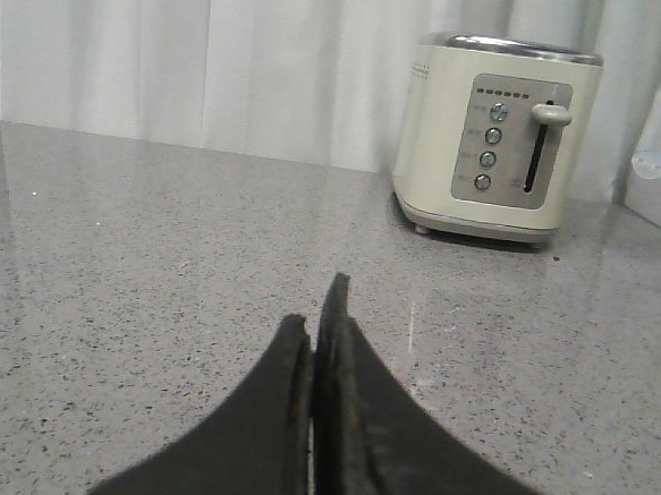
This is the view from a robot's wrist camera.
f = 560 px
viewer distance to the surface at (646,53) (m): 0.692
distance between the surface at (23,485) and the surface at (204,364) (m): 0.101
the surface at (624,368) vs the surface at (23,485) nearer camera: surface at (23,485)
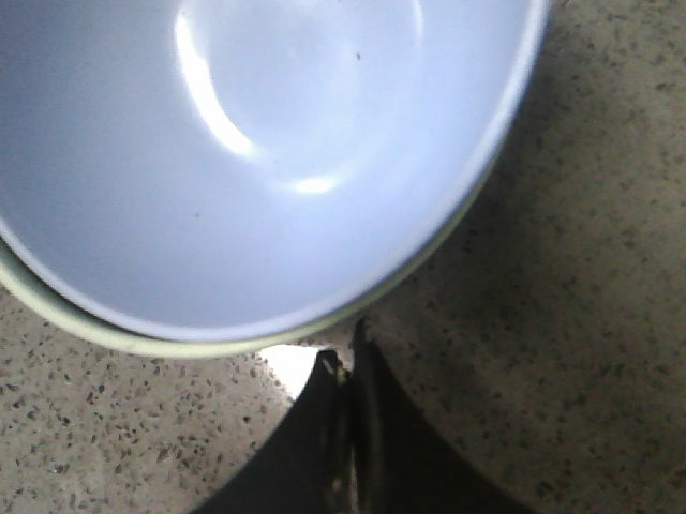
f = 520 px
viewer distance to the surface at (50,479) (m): 0.157
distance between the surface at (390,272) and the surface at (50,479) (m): 0.135
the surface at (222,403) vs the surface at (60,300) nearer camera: surface at (60,300)
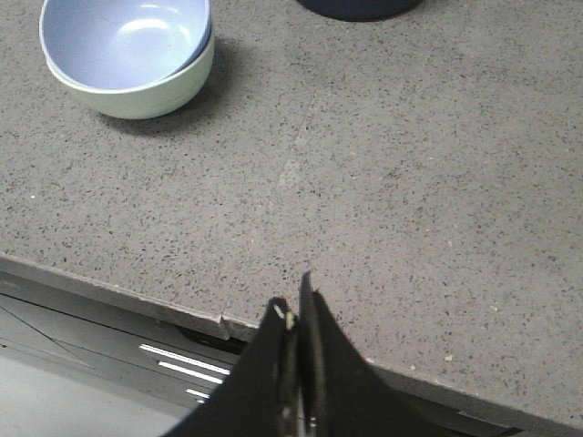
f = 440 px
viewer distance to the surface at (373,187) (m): 0.335
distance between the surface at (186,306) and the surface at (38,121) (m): 0.230
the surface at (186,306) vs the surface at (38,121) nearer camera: surface at (186,306)
